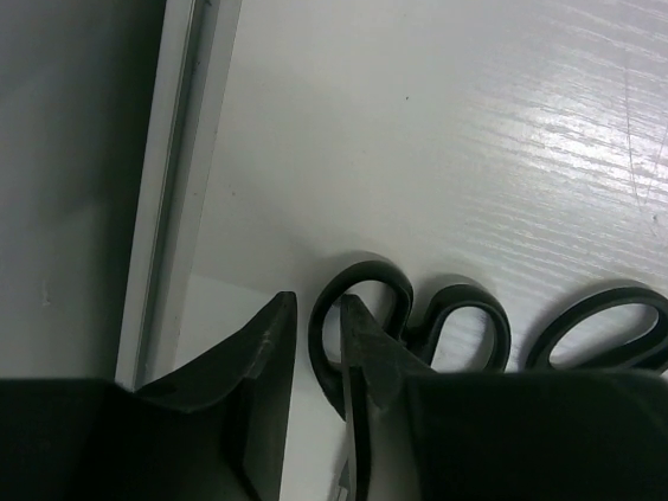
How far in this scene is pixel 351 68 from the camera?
12.9 cm

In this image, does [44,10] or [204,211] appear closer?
[204,211]

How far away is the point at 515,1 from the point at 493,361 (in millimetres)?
107

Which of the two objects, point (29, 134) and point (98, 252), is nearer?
point (29, 134)

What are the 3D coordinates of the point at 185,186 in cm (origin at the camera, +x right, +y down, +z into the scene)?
(-5.1, -2.2, 15.8)

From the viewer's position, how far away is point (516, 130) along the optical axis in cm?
13.0

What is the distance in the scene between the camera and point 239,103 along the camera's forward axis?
5.36 inches

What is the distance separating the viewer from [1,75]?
16.7 centimetres

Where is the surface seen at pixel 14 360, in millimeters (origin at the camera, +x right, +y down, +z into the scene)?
(-160, 55, 229)

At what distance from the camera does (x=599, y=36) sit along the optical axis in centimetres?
11.9

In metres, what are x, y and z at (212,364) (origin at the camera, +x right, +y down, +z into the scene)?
(-0.023, 0.022, 0.088)

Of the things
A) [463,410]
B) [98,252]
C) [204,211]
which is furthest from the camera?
[98,252]

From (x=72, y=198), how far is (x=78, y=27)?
7.7cm

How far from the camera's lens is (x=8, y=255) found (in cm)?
20.1

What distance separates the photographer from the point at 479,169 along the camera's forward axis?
136 mm

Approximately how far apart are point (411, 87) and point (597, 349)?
0.104 m

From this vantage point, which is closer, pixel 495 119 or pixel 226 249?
pixel 495 119

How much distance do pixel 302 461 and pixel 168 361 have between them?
67 mm

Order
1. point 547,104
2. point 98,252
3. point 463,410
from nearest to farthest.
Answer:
point 463,410
point 547,104
point 98,252

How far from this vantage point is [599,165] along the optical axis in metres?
0.131

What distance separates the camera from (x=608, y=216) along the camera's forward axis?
0.136m

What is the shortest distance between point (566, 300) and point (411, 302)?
5.0 cm

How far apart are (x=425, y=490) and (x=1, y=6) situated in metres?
0.201
